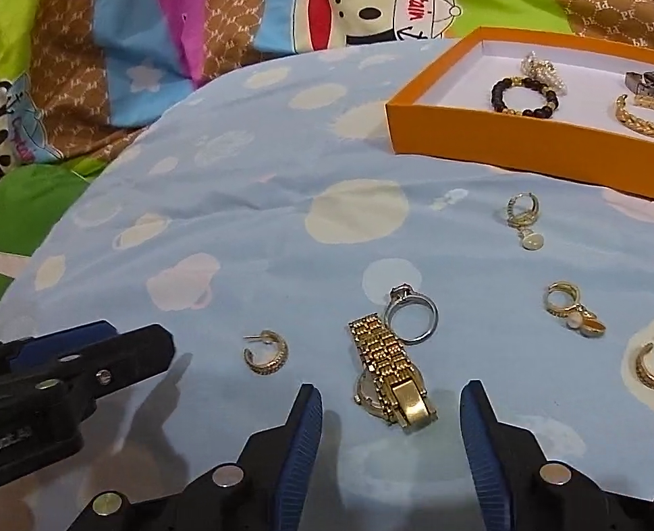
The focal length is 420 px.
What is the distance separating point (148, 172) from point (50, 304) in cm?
13.9

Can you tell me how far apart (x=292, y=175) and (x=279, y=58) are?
297 mm

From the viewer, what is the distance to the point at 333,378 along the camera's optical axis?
146 mm

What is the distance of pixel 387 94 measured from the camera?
1.011 feet

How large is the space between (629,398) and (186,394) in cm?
16.6

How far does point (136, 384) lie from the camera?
6.68 inches

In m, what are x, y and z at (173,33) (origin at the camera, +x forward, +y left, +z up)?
(0.576, 0.264, 0.377)

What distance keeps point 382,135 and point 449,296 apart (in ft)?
0.463

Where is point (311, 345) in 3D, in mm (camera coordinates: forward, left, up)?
(159, 6, -31)

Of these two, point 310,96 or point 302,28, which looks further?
point 302,28

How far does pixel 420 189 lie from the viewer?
0.207 meters

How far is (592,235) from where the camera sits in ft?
0.516

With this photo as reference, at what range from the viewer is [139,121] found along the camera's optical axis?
58.7 cm

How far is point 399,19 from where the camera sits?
0.446 m

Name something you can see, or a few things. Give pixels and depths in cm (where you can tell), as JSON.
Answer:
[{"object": "silver ring", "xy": [412, 312]}, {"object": "orange tray", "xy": [559, 157], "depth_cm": 18.1}, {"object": "gold watch", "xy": [394, 373], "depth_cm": 12.9}, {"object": "blue bedspread", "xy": [256, 218], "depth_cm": 23.0}]

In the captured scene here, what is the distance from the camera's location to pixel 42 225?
1.486ft

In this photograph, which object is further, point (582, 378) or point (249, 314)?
point (249, 314)
